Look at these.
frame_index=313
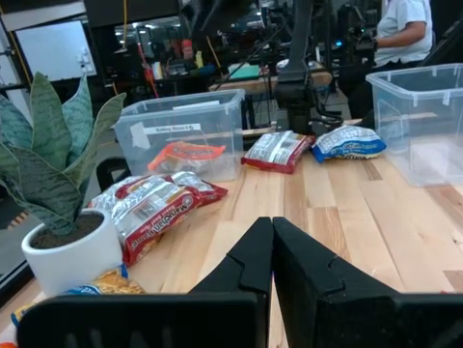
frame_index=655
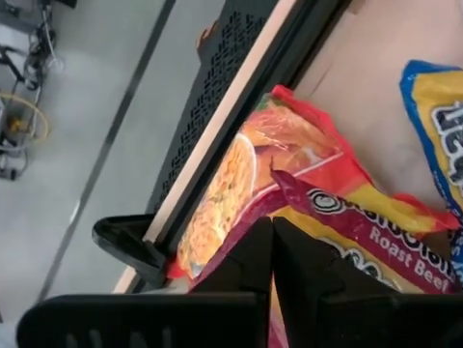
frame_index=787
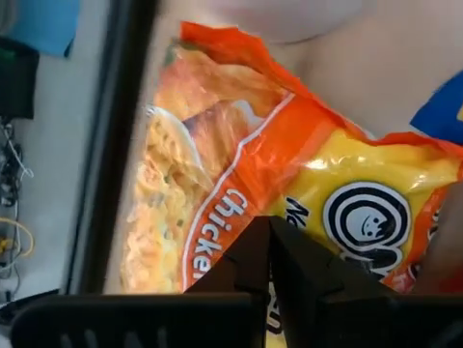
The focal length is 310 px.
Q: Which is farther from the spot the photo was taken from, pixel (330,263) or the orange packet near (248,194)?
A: the orange packet near (248,194)
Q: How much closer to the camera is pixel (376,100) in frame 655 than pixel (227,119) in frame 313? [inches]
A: 14.7 inches
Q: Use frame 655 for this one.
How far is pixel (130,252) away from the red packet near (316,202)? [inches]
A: 7.2 inches
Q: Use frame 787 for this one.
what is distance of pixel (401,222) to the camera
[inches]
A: 3.4 inches
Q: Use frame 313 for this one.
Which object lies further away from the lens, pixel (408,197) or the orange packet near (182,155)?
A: the orange packet near (182,155)
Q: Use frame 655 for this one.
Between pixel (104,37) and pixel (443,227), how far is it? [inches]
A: 84.3 inches
